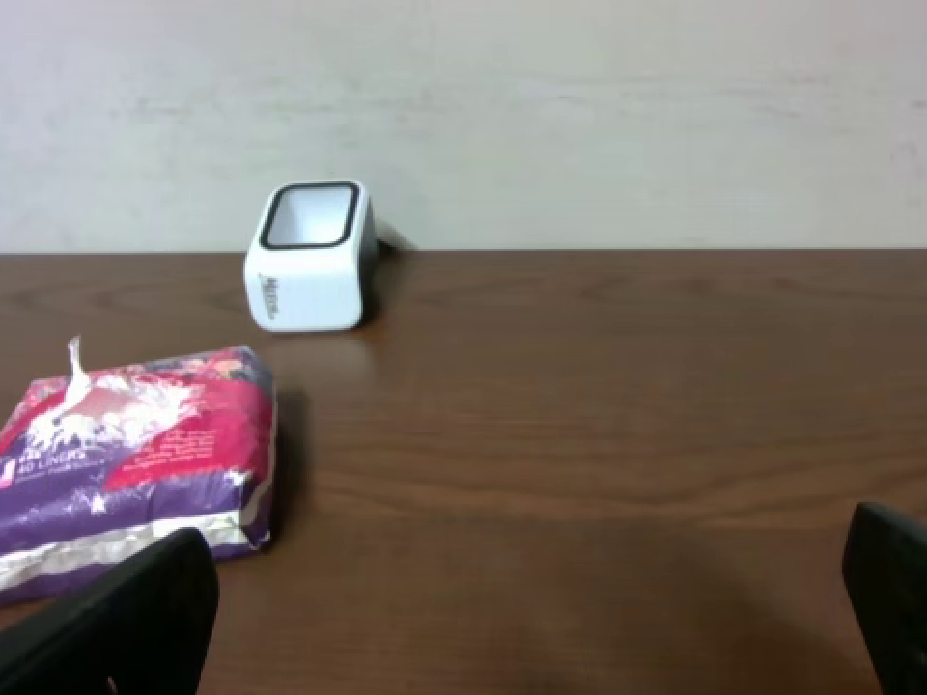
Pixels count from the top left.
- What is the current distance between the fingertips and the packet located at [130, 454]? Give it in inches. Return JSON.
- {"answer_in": 10.3}
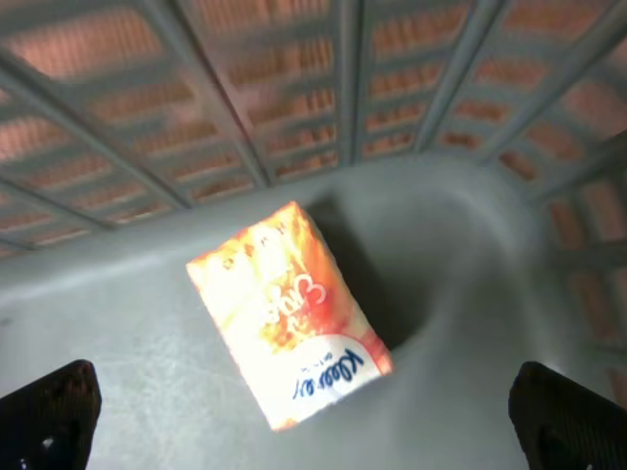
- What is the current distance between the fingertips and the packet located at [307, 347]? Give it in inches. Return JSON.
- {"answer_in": 2.4}
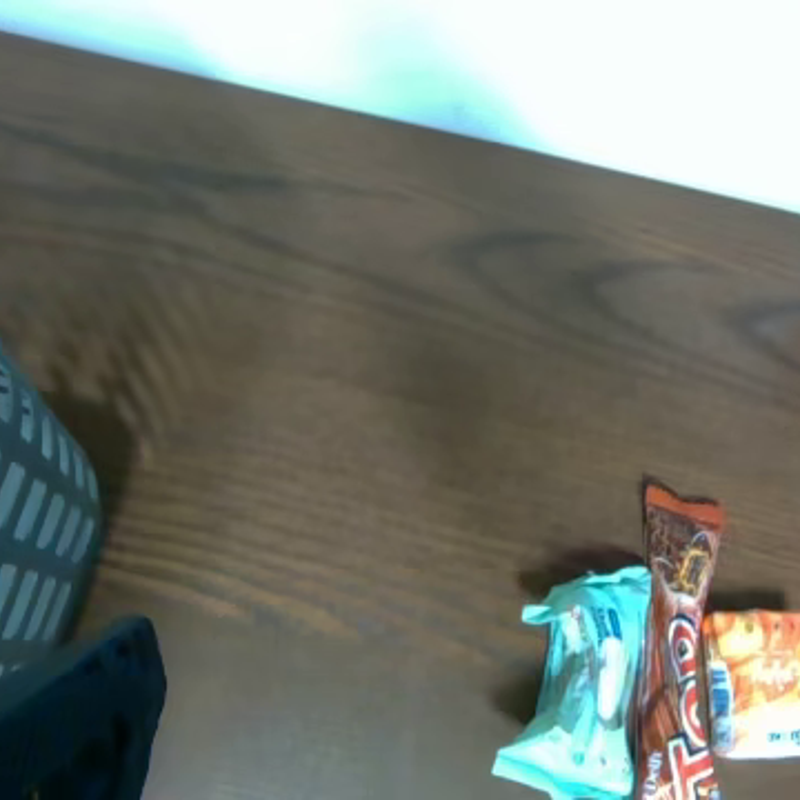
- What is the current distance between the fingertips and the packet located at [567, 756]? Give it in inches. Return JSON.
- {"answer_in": 11.4}
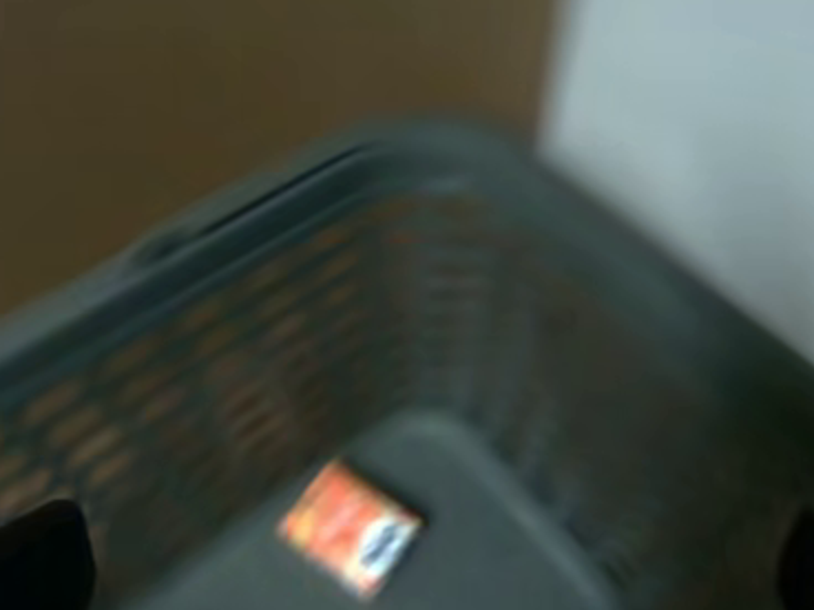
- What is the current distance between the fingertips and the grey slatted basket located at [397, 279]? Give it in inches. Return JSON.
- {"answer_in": 12.5}
